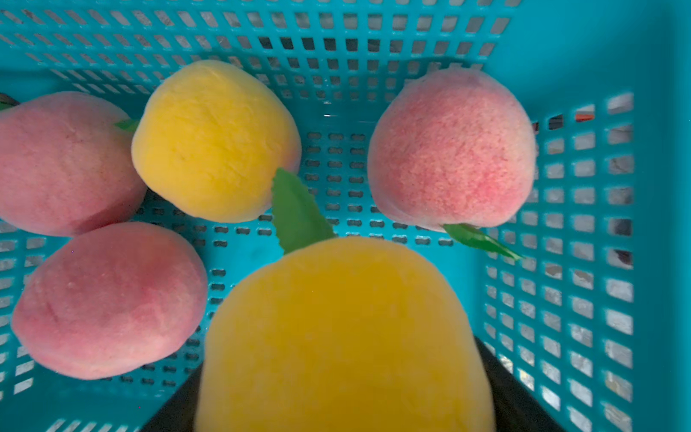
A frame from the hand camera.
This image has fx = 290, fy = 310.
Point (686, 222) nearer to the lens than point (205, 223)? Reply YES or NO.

YES

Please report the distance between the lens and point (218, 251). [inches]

Approximately 7.9 in

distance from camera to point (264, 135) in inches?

Approximately 5.0 in

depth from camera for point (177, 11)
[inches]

Approximately 4.7 in

